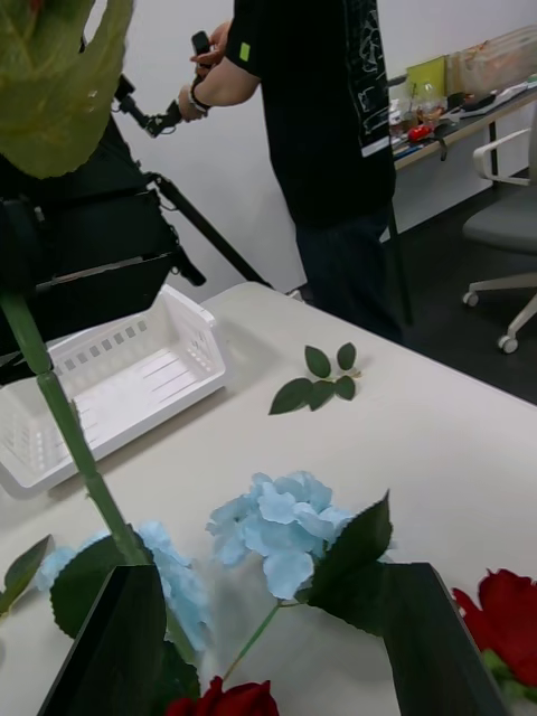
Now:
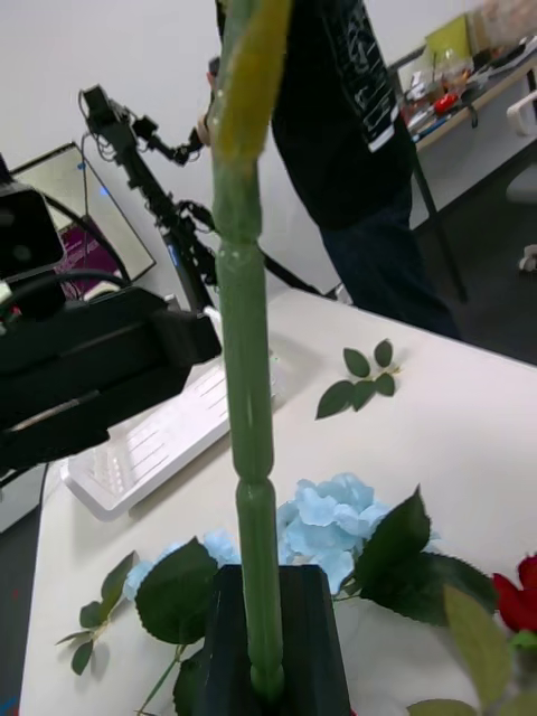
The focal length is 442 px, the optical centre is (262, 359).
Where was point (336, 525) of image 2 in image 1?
[296, 524]
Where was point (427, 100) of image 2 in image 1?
[402, 127]
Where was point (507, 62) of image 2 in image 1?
[478, 108]
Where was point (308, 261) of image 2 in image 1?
[265, 262]
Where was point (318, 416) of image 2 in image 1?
[271, 411]
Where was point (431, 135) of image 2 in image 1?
[403, 160]
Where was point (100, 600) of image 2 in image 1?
[3, 588]
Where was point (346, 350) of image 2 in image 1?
[308, 348]
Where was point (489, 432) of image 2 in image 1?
[448, 445]
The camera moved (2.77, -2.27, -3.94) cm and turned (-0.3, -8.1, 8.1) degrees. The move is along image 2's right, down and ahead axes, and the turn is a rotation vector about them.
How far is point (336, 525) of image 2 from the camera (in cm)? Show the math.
Same point in image 1: (296, 524)
Lens distortion: small
Without the rotation = (296, 524) rotated by (0.3, 8.1, -8.1) degrees = (383, 514)
Disparity in x = 383 - 336 = 47 px
Pixels from centre = 383 - 262 = 121 px
Depth = (focal length * move right - pixels from centre * move ahead) / disparity = (442 * 2.77 - 121 * (-3.94)) / 47 = (1224.34 - (-476.74)) / 47 = 1701.08 / 47 = 36.2 cm
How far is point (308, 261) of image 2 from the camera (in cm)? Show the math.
Same point in image 1: (265, 262)
Lens distortion: small
Without the rotation = (265, 262) rotated by (0.3, 8.1, -8.1) degrees = (314, 255)
Disparity in x = 314 - 308 = 6 px, too small to triangulate
Depth by eye ≈ 245.6 cm
